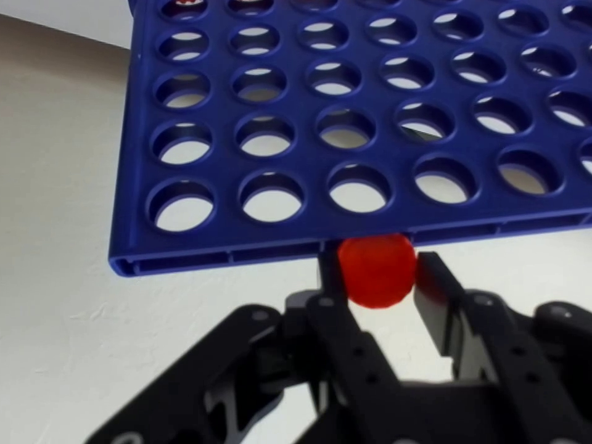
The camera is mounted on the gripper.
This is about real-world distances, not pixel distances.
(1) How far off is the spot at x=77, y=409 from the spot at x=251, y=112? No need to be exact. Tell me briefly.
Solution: They're about 21 centimeters apart.
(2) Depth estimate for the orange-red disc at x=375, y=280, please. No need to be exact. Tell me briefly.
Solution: 16 centimeters.
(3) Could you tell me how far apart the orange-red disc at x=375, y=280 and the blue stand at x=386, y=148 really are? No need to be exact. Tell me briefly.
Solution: Estimated: 6 centimeters.
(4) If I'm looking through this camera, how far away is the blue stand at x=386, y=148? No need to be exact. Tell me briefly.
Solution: I'd estimate 18 centimeters.
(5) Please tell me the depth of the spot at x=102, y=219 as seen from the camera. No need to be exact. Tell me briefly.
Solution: Approximately 33 centimeters.
